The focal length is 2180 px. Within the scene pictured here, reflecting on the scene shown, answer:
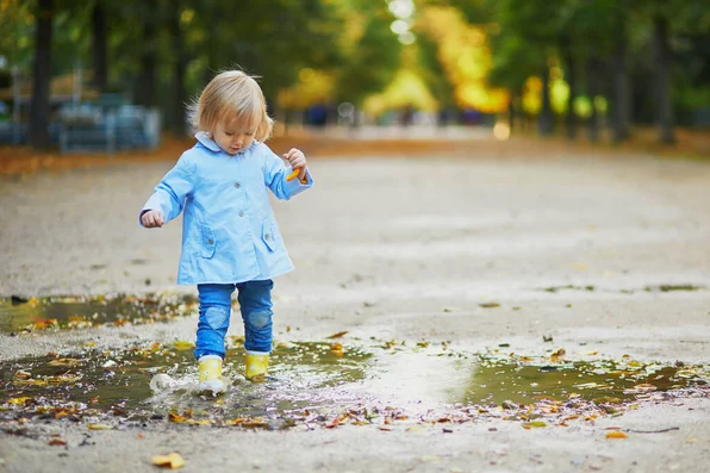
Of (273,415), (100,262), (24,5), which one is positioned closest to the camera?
(273,415)

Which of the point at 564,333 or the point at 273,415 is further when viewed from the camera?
the point at 564,333

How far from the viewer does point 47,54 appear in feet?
154

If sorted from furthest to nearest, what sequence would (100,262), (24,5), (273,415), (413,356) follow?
(24,5), (100,262), (413,356), (273,415)

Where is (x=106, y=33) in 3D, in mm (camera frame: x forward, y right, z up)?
(58152, -6637, 5412)

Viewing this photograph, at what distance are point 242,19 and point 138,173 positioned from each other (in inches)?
1248

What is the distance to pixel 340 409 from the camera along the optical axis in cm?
867

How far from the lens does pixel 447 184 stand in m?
37.0

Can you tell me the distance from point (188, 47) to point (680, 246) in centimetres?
5013

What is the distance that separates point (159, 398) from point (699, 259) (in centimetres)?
971

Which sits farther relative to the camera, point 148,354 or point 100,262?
point 100,262

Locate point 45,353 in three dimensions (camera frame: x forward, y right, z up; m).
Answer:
(10.74, -1.53, -0.58)

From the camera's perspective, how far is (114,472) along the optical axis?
6999 mm

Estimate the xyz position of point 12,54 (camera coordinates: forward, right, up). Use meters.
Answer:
(59.47, -9.36, 4.98)

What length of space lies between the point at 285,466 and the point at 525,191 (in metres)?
26.3

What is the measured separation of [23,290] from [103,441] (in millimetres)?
7223

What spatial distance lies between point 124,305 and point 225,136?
435 cm

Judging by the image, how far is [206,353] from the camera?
9.37 m

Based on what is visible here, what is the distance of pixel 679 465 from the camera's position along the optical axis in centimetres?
716

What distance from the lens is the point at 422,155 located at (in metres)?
60.5

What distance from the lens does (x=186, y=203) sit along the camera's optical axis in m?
9.83

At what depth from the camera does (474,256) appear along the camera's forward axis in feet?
60.9

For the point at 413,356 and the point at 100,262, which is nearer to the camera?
the point at 413,356
